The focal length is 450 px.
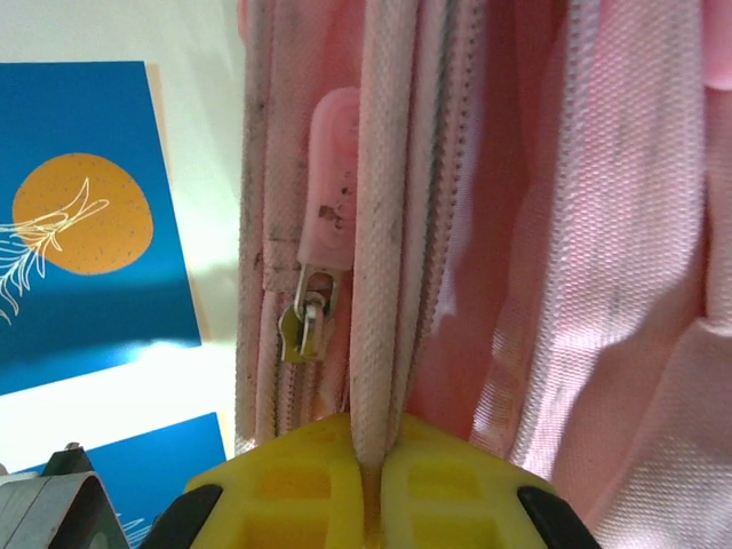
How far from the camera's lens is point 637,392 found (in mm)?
100

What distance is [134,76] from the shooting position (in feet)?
1.898

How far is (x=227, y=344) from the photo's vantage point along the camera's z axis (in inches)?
28.83

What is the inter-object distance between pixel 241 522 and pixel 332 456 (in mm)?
18

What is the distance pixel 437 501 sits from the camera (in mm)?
61

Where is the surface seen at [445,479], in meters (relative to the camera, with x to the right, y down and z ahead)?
(0.013, 0.032, 0.070)

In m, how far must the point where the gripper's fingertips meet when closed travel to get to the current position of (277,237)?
0.046

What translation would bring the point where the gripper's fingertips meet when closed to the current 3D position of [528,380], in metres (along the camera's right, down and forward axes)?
(0.036, -0.010, 0.008)

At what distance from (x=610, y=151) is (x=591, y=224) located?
1.4cm

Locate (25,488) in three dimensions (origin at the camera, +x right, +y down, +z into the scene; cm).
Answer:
(-8.5, 5.4, 11.2)

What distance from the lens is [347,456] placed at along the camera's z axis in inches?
2.83

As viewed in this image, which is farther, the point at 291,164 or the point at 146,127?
the point at 146,127

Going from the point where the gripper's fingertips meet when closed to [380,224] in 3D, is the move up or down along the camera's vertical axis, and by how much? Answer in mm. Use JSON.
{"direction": "up", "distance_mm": 42}

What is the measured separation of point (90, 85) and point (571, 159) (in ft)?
2.127

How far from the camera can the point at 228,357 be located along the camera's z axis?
73.9 cm

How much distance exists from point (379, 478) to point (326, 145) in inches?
2.42

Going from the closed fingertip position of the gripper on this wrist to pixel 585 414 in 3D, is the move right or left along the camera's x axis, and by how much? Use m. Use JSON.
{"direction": "right", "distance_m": 0.051}

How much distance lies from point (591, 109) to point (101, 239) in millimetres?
665

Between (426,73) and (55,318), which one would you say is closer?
(426,73)

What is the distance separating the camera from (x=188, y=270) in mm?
674

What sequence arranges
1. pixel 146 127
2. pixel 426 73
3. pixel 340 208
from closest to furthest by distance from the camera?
pixel 426 73
pixel 340 208
pixel 146 127

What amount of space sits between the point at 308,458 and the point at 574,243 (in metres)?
0.065

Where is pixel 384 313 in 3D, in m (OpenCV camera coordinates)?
(0.004, 0.007, 0.077)

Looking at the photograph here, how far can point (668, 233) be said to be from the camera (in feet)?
0.286

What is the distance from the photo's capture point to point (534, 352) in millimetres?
99

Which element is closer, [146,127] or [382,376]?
[382,376]

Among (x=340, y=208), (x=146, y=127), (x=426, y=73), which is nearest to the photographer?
(x=426, y=73)
